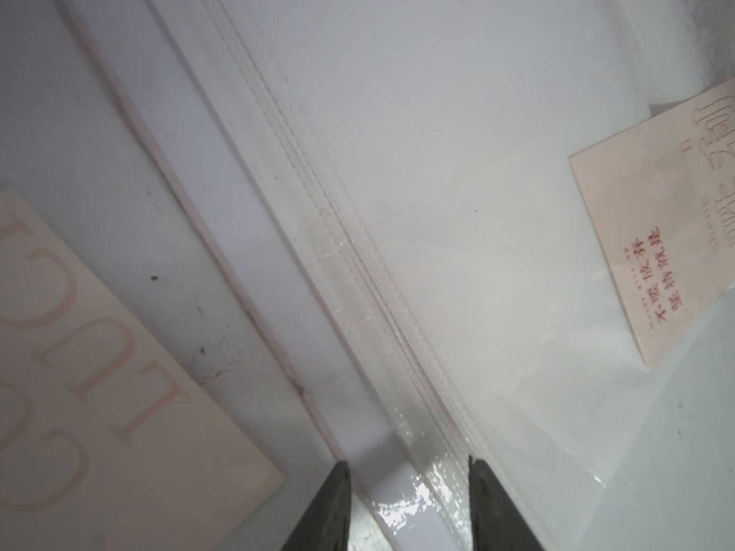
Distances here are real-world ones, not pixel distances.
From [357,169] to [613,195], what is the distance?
0.129m

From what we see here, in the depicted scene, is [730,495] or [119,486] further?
[730,495]

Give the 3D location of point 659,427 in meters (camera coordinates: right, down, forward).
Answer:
(0.155, 0.076, 0.156)

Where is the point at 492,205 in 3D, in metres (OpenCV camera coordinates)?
(0.052, -0.027, 0.126)

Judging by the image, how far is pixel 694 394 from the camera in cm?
16.6

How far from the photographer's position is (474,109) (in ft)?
0.417

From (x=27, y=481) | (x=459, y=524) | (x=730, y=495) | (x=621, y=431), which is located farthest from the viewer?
(x=730, y=495)

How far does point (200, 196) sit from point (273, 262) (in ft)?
0.096

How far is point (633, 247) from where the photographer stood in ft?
0.493

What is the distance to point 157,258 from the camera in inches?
3.80

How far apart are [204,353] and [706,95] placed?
0.298m

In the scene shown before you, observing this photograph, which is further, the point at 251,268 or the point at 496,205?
the point at 496,205

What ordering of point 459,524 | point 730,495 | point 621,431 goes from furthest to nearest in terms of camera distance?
point 730,495 > point 621,431 > point 459,524

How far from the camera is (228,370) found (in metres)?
0.102

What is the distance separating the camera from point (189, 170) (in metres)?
0.100

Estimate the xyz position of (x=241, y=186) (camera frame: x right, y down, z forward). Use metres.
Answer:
(-0.041, -0.027, 0.104)

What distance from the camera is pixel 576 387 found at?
136 mm

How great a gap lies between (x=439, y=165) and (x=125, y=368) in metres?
0.123

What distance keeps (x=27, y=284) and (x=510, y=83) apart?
0.592 ft

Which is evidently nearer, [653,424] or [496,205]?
[496,205]

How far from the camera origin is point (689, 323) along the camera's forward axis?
0.165 metres

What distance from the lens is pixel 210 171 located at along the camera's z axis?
102mm

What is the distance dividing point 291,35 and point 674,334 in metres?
0.228
